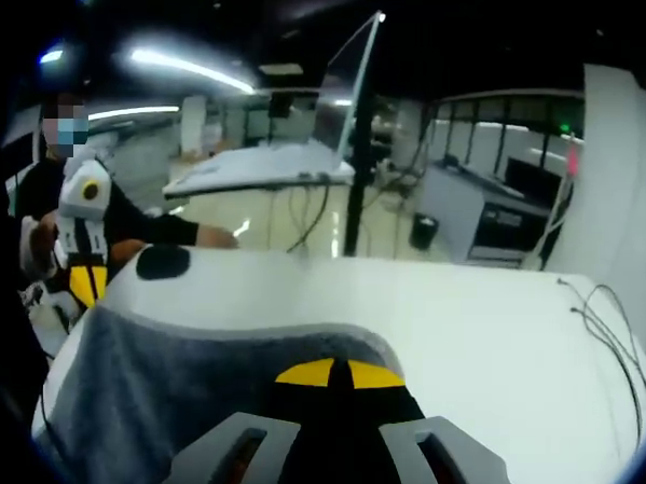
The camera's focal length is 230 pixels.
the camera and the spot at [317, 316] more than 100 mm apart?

Yes.

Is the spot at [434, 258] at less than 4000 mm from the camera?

Yes.

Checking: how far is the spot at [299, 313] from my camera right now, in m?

About 0.239 m from the camera.

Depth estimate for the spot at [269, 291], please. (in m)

Approximately 0.268 m.

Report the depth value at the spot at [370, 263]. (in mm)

The depth is 342 mm.

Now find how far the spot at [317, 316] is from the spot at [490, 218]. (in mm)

approx 1945 mm

